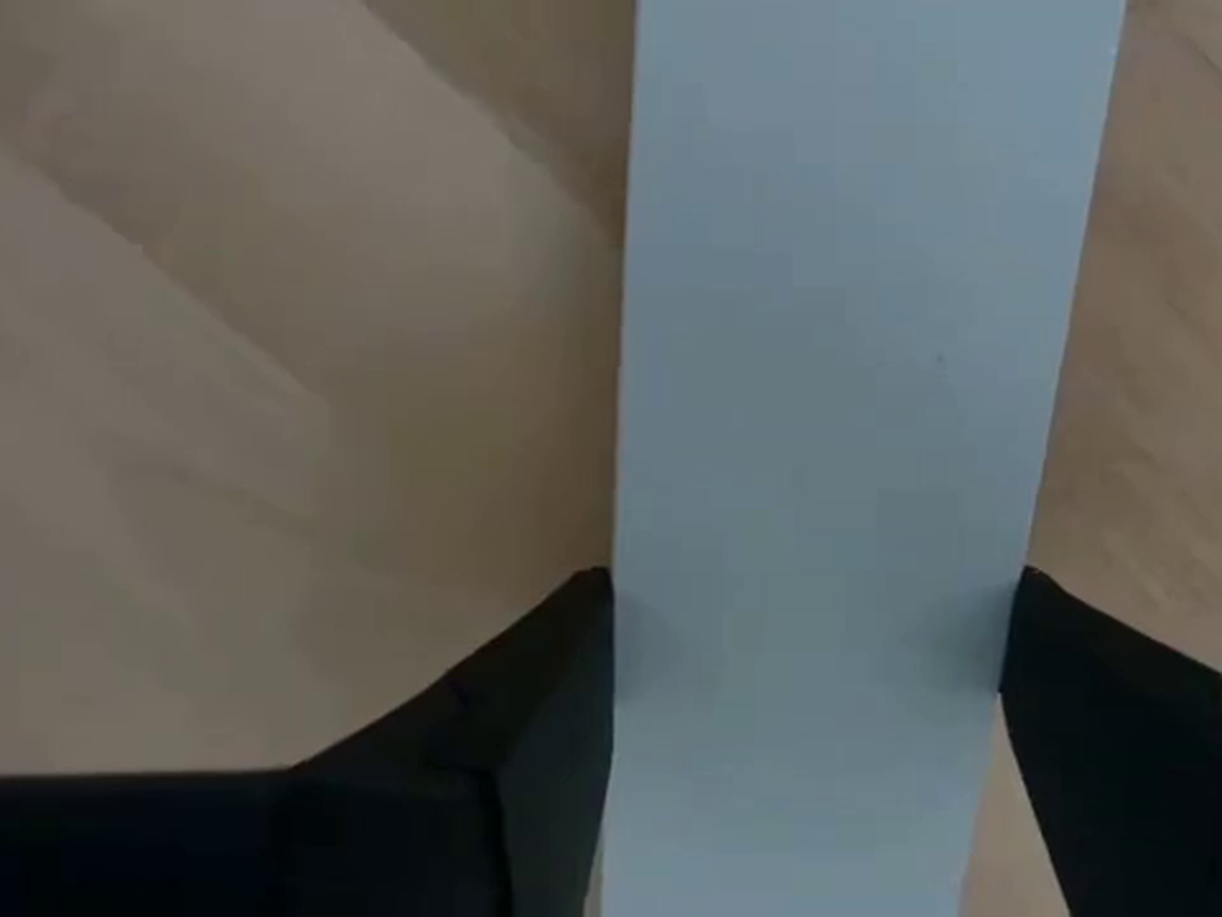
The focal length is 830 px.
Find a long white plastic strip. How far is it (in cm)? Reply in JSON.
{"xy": [869, 131], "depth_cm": 8.5}
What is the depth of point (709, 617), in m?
0.098
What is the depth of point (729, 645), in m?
0.099
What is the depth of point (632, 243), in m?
0.088
